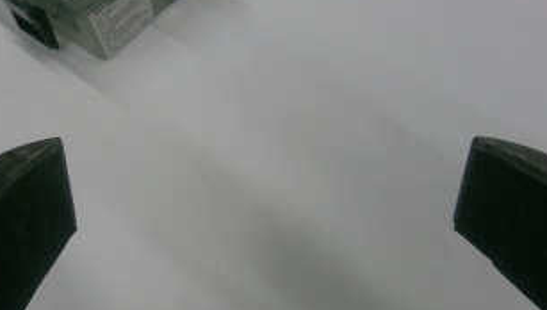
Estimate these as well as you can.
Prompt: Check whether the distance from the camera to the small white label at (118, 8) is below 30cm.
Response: Yes

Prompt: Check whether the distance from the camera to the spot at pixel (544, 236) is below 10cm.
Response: Yes

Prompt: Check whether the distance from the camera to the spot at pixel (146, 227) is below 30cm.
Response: Yes

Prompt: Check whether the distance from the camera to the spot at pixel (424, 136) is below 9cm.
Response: No

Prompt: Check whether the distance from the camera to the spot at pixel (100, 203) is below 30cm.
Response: Yes

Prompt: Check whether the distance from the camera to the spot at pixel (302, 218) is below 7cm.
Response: No

